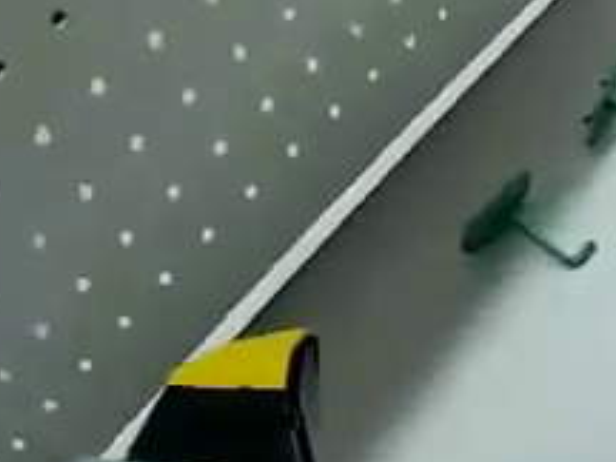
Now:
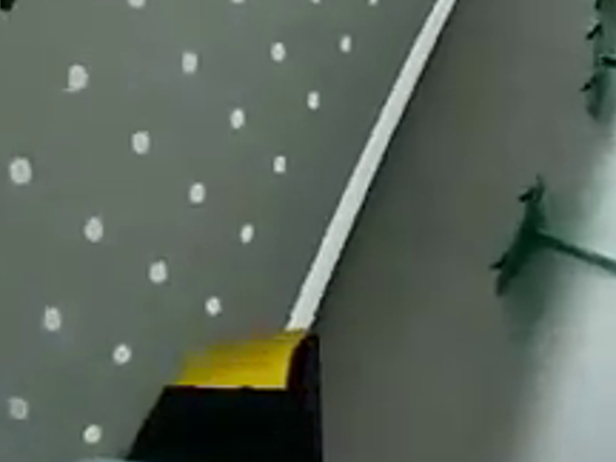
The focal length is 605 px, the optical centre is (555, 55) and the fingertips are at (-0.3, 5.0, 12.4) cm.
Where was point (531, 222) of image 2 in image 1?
[510, 205]
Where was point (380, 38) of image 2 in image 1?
[408, 77]
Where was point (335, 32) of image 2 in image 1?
[365, 65]
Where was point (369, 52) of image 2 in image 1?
[390, 90]
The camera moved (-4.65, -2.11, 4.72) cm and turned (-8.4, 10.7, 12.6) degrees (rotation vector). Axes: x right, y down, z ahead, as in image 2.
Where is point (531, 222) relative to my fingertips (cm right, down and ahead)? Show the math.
In image 1: (510, 205)
Lens distortion: small
With the camera's turn undone = (510, 205) rotated by (8.4, -10.7, -12.6) degrees = (422, 135)
Disparity in x = 422 - 531 = -109 px
Pixels from centre = 422 - 555 = -133 px
Depth = (focal length * move right - pixels from centre * move ahead) / disparity = (605 * (-4.65) - (-133) * 4.72) / (-109) = (-2813.25 - (-627.76)) / (-109) = -2185.49 / (-109) = 20.1 cm
Right of the camera ~ -0.8 cm
Down from the camera ~ 5.7 cm
From the fingertips = (right, down, depth) - fingertips = (-0.8, 5.7, 20.1) - (-0.3, 5.0, 12.4) = (-0.5, 0.7, 7.7) cm
Between the fingers? no
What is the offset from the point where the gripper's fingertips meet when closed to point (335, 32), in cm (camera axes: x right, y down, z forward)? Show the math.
In image 1: (365, 65)
Lens distortion: too large to triangulate
Depth ~ 20.4 cm
Right of the camera ~ -7.8 cm
Down from the camera ~ -0.8 cm
From the fingertips = (right, down, depth) - fingertips = (-7.8, -0.8, 20.4) - (-0.3, 5.0, 12.4) = (-7.5, -5.8, 8.0) cm
Between the fingers? no
